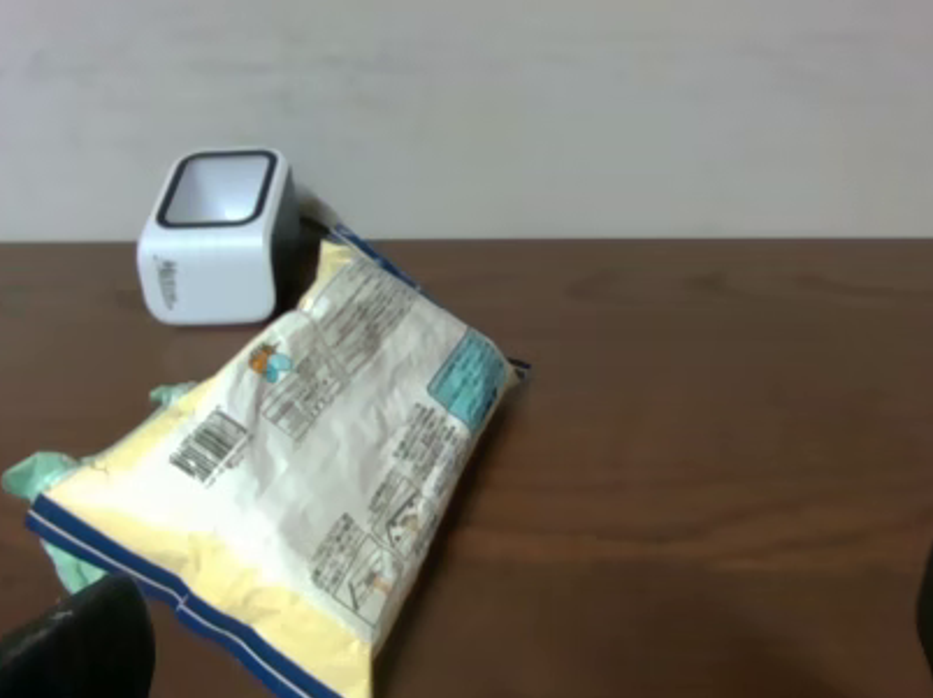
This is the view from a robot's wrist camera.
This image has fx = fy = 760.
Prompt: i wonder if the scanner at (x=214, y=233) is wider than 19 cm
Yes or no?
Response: No

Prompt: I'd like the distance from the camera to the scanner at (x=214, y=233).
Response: About 0.480 m

